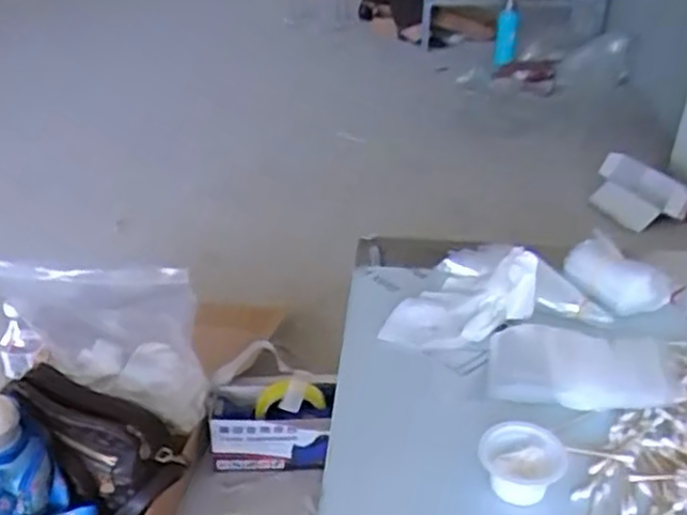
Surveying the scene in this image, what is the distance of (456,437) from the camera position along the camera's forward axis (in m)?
0.53

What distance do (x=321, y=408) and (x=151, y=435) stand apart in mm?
240

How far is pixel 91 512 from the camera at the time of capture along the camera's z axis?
3.120ft

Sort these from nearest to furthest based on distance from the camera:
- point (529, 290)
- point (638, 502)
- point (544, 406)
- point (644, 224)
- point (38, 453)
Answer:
point (638, 502) → point (544, 406) → point (529, 290) → point (38, 453) → point (644, 224)

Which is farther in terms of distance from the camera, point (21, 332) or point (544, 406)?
point (21, 332)

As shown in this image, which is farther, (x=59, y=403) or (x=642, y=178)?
(x=642, y=178)

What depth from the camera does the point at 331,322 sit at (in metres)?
1.47

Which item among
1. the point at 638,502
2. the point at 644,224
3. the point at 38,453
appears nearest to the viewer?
the point at 638,502

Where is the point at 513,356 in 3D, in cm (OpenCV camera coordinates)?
(12.9, 7.5, 56.2)

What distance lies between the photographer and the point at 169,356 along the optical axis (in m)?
1.03

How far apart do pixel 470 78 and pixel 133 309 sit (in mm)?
1939

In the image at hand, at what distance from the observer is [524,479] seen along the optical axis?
1.527 ft

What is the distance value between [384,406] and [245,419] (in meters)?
0.52

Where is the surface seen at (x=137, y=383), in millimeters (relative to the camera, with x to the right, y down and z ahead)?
(-291, 177, 1043)

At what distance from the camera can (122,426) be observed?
941 millimetres

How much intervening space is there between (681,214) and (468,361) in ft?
4.45

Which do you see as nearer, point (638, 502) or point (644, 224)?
point (638, 502)

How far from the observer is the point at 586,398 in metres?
0.53

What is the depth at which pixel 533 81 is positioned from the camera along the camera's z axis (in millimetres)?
2346

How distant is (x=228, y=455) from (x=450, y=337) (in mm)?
595

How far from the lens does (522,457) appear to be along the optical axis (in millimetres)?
473

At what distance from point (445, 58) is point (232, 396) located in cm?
186.6

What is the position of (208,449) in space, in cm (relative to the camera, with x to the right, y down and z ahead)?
(-19.7, 28.1, 108.4)
